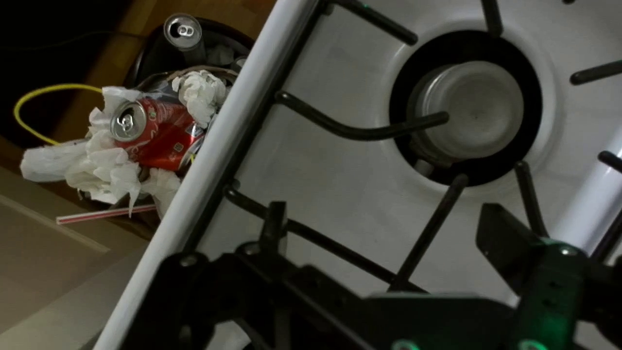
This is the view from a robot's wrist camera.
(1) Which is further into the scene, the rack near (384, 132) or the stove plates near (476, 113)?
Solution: The stove plates
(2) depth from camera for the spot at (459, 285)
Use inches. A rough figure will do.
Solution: 10 in
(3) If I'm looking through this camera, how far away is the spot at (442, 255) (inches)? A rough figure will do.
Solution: 10 in
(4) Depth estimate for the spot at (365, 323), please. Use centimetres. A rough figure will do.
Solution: 8 cm
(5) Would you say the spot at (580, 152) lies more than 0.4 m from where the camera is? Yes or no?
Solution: No
